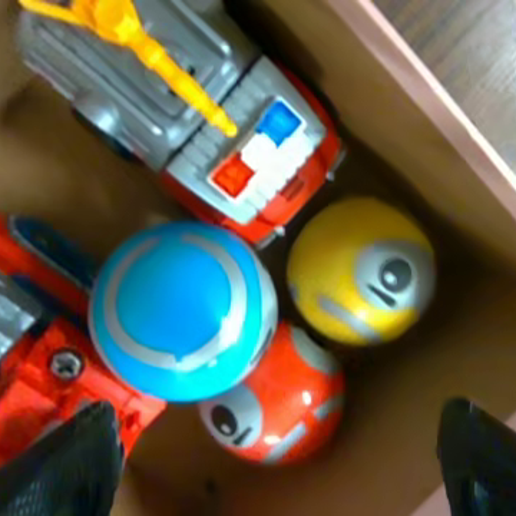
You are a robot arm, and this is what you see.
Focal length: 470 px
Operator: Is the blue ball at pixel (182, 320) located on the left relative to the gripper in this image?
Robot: yes
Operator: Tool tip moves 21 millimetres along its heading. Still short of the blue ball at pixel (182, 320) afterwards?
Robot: yes
